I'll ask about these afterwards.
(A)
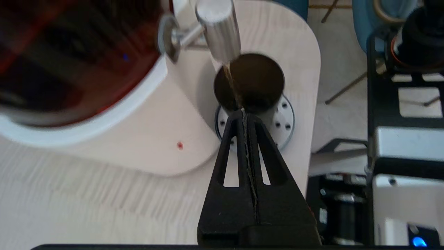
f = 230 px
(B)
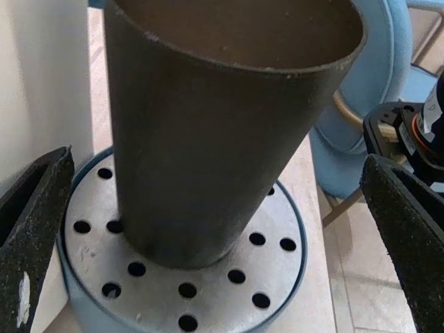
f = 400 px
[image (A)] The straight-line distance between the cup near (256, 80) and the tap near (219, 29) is 0.10 metres.
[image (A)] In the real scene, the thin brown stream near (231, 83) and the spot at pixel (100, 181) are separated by 0.34 metres, point to point.
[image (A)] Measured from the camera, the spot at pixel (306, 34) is 0.44 metres away.
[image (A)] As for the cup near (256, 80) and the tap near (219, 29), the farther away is the cup.
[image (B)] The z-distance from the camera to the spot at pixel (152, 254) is 0.17 metres.
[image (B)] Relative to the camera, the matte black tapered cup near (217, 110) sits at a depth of 0.10 metres.
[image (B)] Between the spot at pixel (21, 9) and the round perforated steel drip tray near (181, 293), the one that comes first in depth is the spot at pixel (21, 9).
